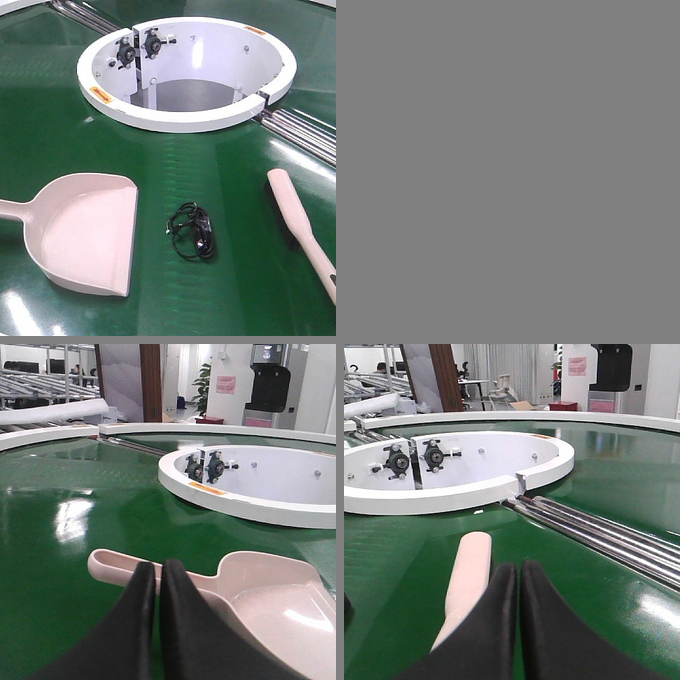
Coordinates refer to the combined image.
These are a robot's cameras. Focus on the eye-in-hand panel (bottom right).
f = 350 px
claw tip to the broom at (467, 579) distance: 223 millimetres
